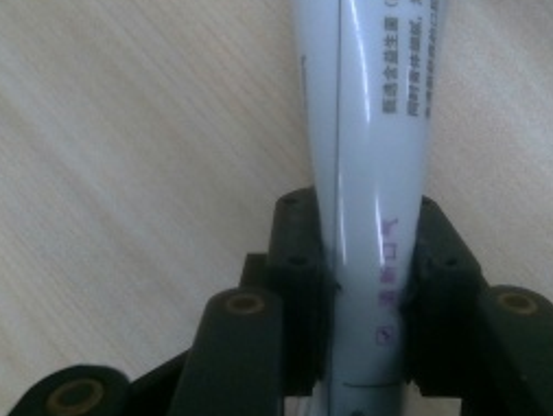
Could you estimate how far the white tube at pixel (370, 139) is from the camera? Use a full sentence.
The range from the camera to the white tube at pixel (370, 139) is 7 cm.
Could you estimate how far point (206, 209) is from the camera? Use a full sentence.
The range from the camera to point (206, 209) is 12 cm.
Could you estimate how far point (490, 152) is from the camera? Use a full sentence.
The range from the camera to point (490, 152) is 11 cm.
